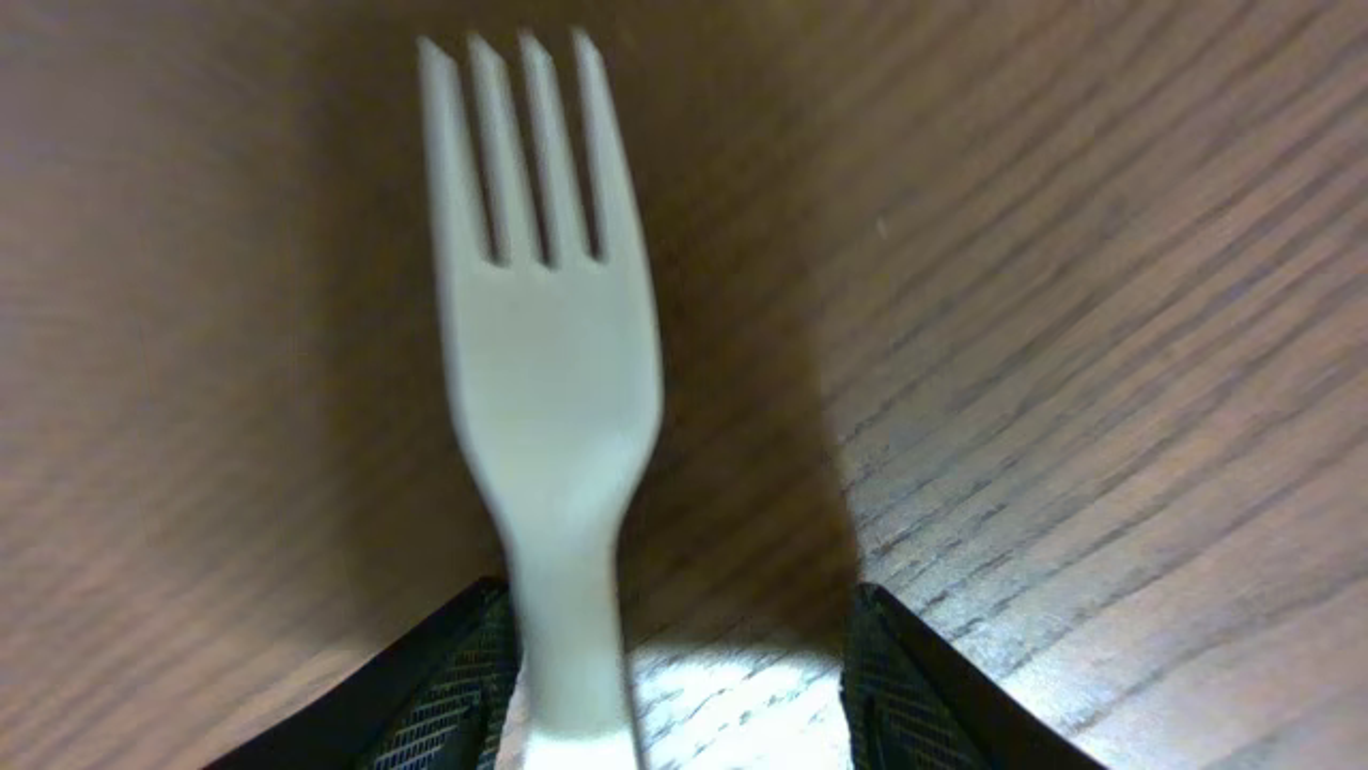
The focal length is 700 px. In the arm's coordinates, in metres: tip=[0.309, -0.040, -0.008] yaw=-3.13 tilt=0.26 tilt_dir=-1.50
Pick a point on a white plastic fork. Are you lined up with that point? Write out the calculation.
White plastic fork: pixel (548, 321)
Going straight down, the gripper lands at: (677, 618)
Error right in the picture ≈ -0.017 m
Error up in the picture ≈ 0.043 m
Picture right, in the arm's axes = (cos(yaw), sin(yaw)) = (cos(-3.13), sin(-3.13)) = (-1.000, -0.012)
Picture up, in the arm's axes = (-sin(yaw), cos(yaw)) = (0.012, -1.000)
Move = error right × picture right + error up × picture up = -0.017 × (-1.000, -0.012) + 0.043 × (0.012, -1.000) = (0.018, -0.043) m
Goal = tip + move = (0.309, -0.040) + (0.018, -0.043) = (0.327, -0.083) m
Distance to move = √(0.018² + (-0.043)²) = 0.047 m
Lined up (within 0.02 m)? 0.047 ≥ 0.02, so no
